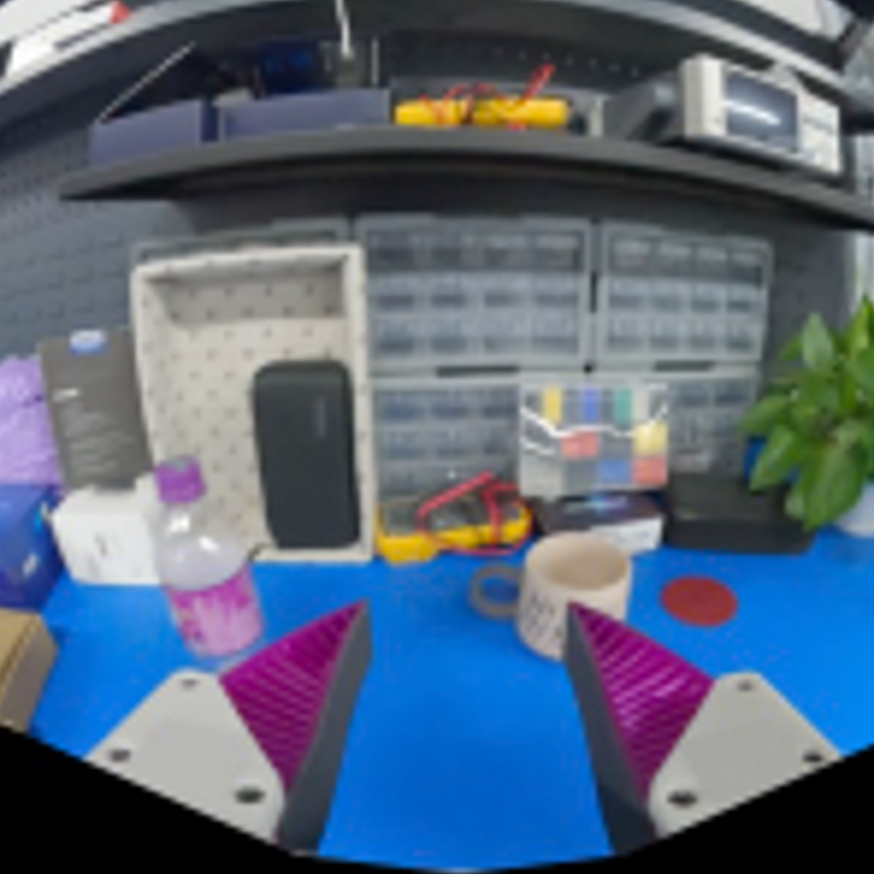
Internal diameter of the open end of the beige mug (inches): 3.4 inches
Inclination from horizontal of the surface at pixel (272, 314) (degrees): 90°
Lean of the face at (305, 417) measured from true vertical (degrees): 2°
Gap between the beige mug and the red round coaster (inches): 2.8 inches
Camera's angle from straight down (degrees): 68°
